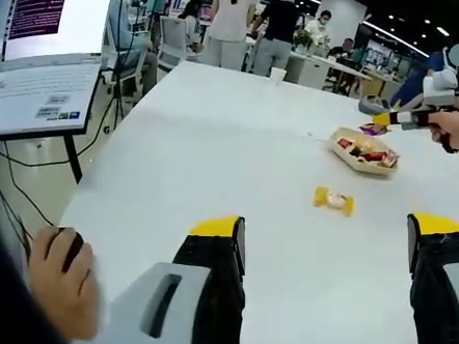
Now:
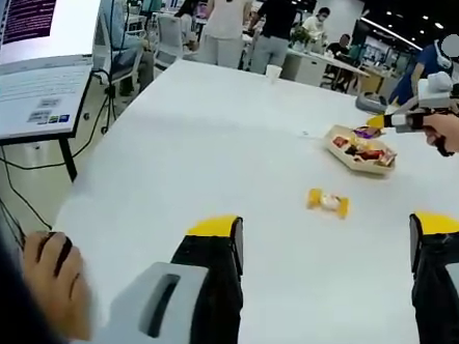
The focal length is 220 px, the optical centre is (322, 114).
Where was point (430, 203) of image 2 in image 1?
[431, 204]
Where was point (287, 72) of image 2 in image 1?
[290, 74]
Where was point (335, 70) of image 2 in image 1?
[337, 74]
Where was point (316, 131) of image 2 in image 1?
[320, 132]
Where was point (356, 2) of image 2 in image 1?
[359, 6]
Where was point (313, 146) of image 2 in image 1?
[317, 147]
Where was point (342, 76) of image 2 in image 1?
[344, 79]
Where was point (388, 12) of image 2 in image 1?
[390, 16]
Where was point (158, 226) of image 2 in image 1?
[168, 222]
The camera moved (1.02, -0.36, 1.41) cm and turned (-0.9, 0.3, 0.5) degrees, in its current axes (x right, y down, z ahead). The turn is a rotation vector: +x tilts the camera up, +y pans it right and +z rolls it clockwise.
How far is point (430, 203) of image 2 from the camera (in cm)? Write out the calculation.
In image 1: (431, 204)
Lens distortion: too large to triangulate
Depth ≈ 45.7 cm
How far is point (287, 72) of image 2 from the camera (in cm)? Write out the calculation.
In image 1: (290, 74)
Lens distortion: small
Without the rotation = (290, 74) rotated by (0.9, -0.3, -0.5) degrees = (288, 71)
Parallax in x = 288 - 287 = 1 px, too small to triangulate
Depth ≈ 321.6 cm
